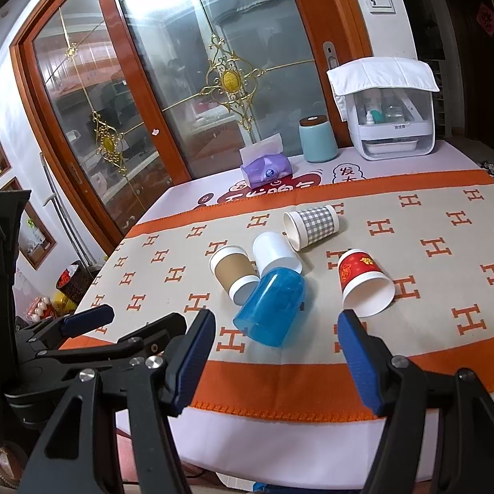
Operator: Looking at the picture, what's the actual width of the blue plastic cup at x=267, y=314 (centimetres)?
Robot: 7 cm
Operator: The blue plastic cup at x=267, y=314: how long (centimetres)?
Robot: 11 cm
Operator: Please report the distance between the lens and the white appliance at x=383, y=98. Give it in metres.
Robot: 0.53 m
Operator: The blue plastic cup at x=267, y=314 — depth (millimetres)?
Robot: 305 mm
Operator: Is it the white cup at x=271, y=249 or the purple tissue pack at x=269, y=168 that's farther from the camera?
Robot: the purple tissue pack
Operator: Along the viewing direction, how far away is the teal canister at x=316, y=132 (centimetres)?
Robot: 66 cm
